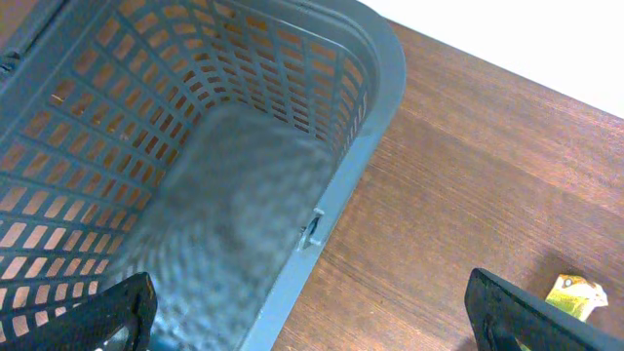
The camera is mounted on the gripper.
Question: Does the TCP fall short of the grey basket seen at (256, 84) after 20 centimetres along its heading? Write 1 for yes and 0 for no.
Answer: 1

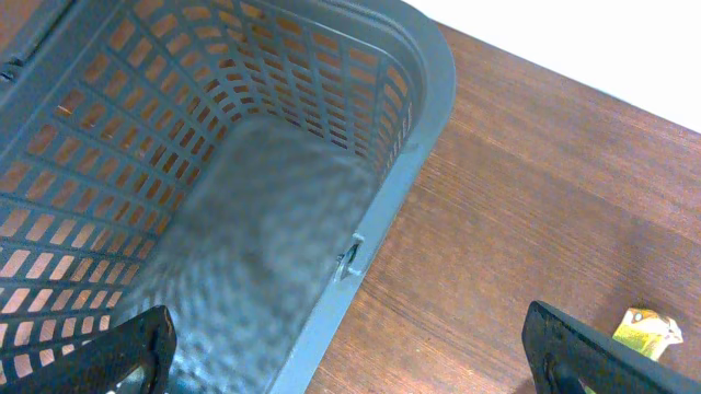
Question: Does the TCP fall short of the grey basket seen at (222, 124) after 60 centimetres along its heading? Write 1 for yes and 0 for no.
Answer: 0

